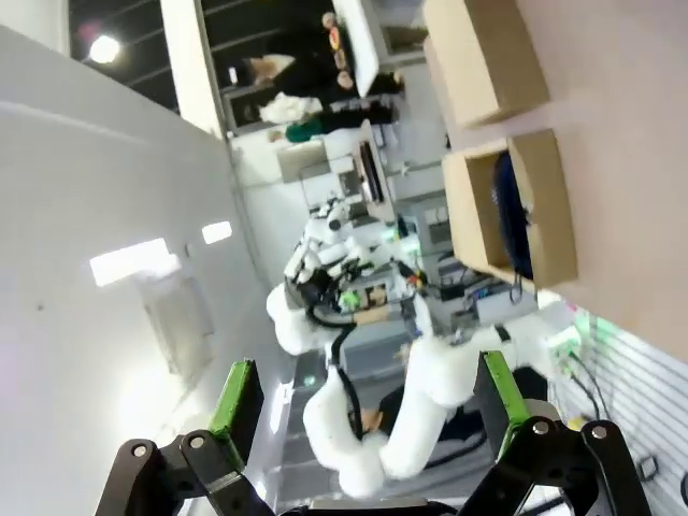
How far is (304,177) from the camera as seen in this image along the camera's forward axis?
5.844 meters

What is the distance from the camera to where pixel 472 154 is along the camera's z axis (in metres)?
0.643

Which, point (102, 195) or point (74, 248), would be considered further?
point (102, 195)

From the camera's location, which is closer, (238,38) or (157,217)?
(157,217)

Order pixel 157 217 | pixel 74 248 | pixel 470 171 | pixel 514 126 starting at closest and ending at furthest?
pixel 514 126 < pixel 470 171 < pixel 74 248 < pixel 157 217

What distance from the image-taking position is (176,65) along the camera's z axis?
201.62 inches

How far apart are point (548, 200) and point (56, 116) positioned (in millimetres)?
2809

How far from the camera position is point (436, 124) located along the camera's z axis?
3.436 meters

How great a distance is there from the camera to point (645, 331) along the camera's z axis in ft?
1.319

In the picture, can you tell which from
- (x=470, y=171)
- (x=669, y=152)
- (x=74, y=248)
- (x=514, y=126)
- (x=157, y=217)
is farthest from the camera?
(x=157, y=217)

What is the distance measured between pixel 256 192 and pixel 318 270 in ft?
17.115

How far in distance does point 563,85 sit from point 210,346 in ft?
11.463

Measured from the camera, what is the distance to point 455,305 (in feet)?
8.589

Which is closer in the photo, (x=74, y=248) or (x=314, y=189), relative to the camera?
(x=74, y=248)

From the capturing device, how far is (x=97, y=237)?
7.346ft

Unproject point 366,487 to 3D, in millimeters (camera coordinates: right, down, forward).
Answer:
(54, 537, 848)

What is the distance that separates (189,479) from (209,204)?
483.6cm

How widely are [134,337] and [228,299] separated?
1922mm

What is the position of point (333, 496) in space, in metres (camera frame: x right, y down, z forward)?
(-0.096, 2.185, 3.293)

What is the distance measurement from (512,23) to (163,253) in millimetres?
3229

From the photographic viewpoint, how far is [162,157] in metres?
3.605

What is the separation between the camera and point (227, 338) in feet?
12.791

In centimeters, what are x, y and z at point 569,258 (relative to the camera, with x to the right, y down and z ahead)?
(35.0, -1.2, 54.0)
